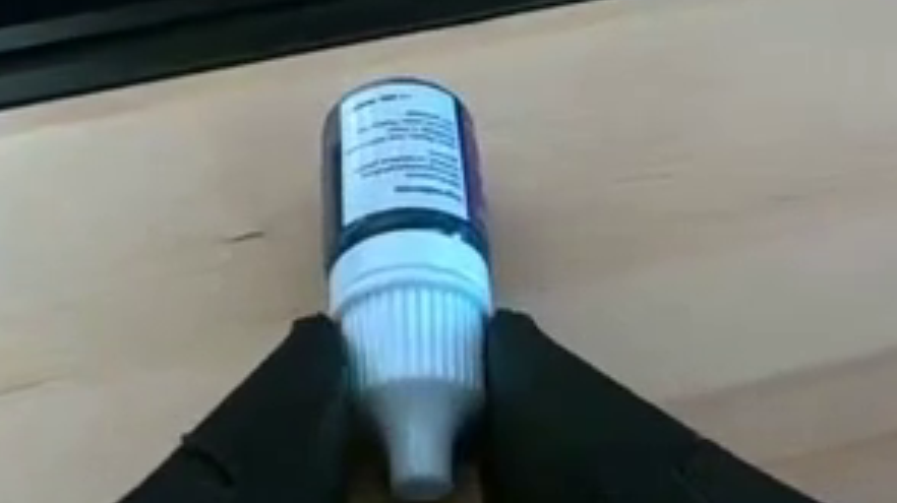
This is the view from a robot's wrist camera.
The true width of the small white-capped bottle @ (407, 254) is 0.017 m.
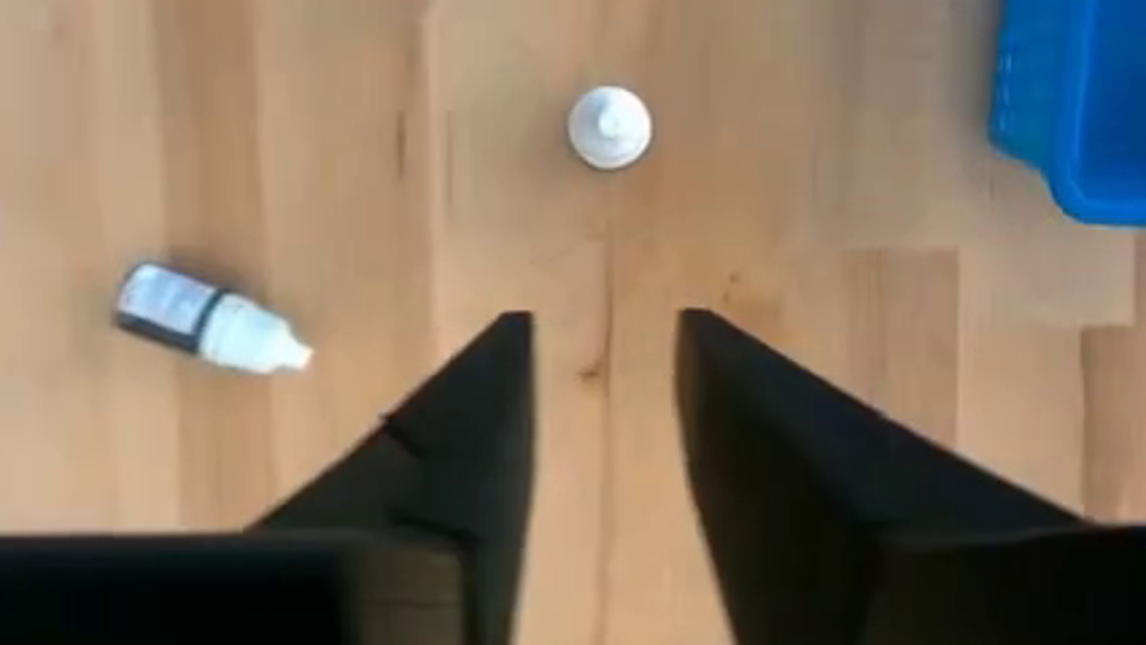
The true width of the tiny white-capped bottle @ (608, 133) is 0.021 m.
